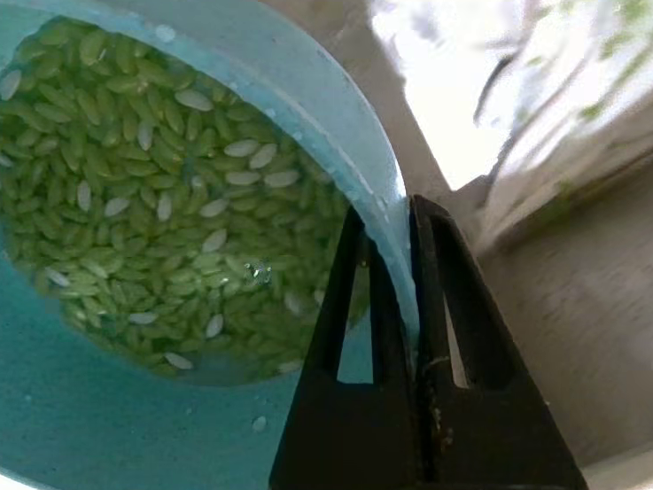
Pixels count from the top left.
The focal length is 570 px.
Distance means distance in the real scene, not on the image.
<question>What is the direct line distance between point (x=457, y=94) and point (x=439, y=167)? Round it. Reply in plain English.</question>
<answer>Straight line: 6 cm.</answer>
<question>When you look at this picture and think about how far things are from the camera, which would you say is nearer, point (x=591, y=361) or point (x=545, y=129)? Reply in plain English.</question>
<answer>Point (x=591, y=361), I think.</answer>
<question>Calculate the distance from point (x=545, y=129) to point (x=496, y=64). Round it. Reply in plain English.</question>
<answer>5 cm or so.</answer>
